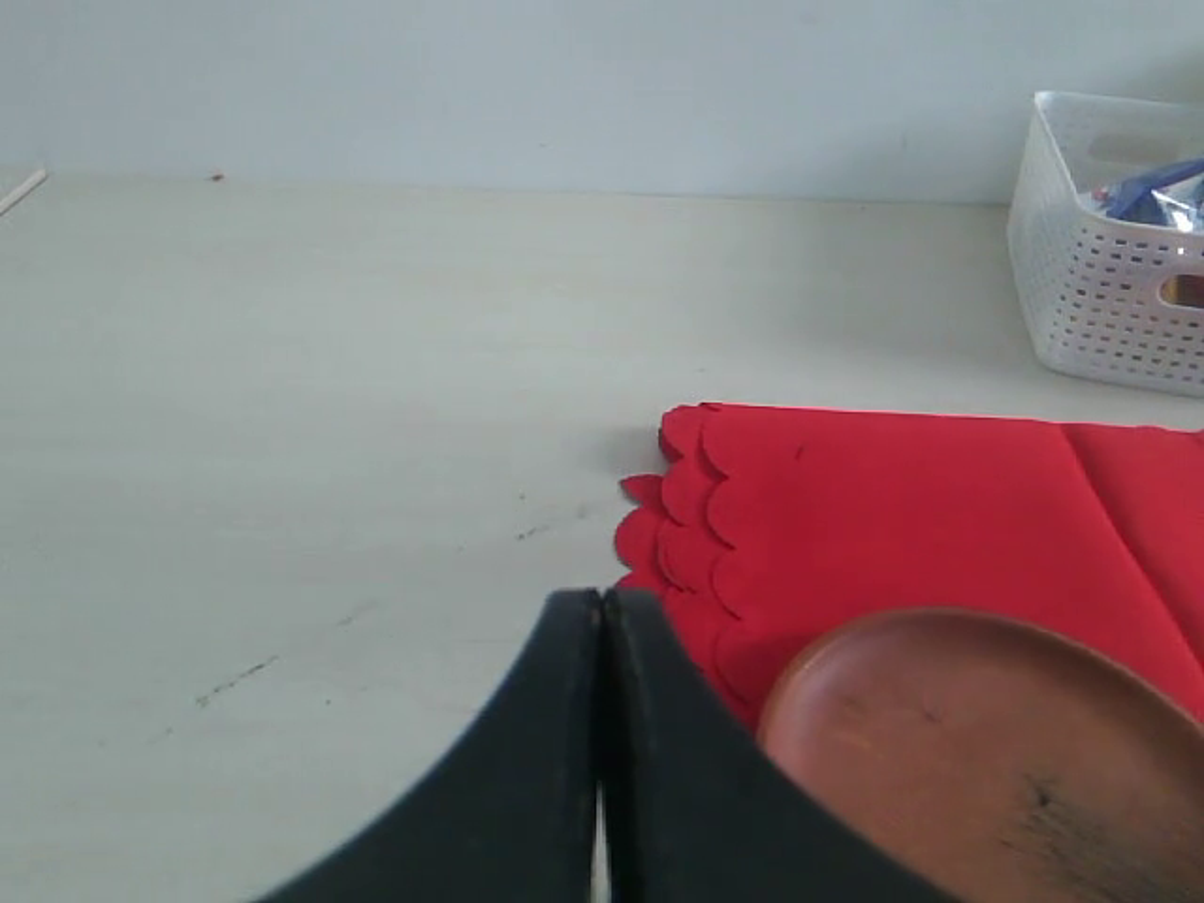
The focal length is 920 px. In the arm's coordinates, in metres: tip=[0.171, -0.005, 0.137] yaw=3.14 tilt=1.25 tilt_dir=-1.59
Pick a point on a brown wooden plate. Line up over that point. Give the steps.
Brown wooden plate: at (979, 755)
Where the gripper would land: below the image
Offset right in the image ≈ 0.120 m
Offset up in the image ≈ 0.082 m
Image right, in the arm's axes = (cos(yaw), sin(yaw)) = (cos(3.14), sin(3.14)) = (-1.000, 0.002)
Image up, in the arm's axes = (-sin(yaw), cos(yaw)) = (-0.002, -1.000)
Move = offset right × image right + offset up × image up = 0.120 × (-1.000, 0.002) + 0.082 × (-0.002, -1.000) = (-0.120, -0.082) m
New position = tip + move = (0.171, -0.005) + (-0.120, -0.082) = (0.051, -0.087) m
Length of the move = √((-0.120)² + (-0.082)²) = 0.145 m
Lined up before moving (within 0.02 m)? 0.145 ≥ 0.02, so no
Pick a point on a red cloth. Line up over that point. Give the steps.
Red cloth: at (903, 497)
Where the gripper would land: below the image
Offset right in the image ≈ 0.132 m
Offset up in the image ≈ 0.204 m
Image right, in the arm's axes = (cos(yaw), sin(yaw)) = (cos(3.14), sin(3.14)) = (-1.000, 0.002)
Image up, in the arm's axes = (-sin(yaw), cos(yaw)) = (-0.002, -1.000)
Move = offset right × image right + offset up × image up = 0.132 × (-1.000, 0.002) + 0.204 × (-0.002, -1.000) = (-0.132, -0.204) m
New position = tip + move = (0.171, -0.005) + (-0.132, -0.204) = (0.039, -0.209) m
Length of the move = √((-0.132)² + (-0.204)²) = 0.243 m
Lined up before moving (within 0.02 m)? 0.243 ≥ 0.02, so no
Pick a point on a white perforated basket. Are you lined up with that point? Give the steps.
White perforated basket: at (1110, 247)
Where the gripper would land: below the image
Offset right in the image ≈ 0.240 m
Offset up in the image ≈ 0.311 m
Image right, in the arm's axes = (cos(yaw), sin(yaw)) = (cos(3.14), sin(3.14)) = (-1.000, 0.002)
Image up, in the arm's axes = (-sin(yaw), cos(yaw)) = (-0.002, -1.000)
Move = offset right × image right + offset up × image up = 0.240 × (-1.000, 0.002) + 0.311 × (-0.002, -1.000) = (-0.241, -0.311) m
New position = tip + move = (0.171, -0.005) + (-0.241, -0.311) = (-0.070, -0.316) m
Length of the move = √((-0.241)² + (-0.311)²) = 0.393 m
Lined up (within 0.02 m)? 0.393 ≥ 0.02, so no
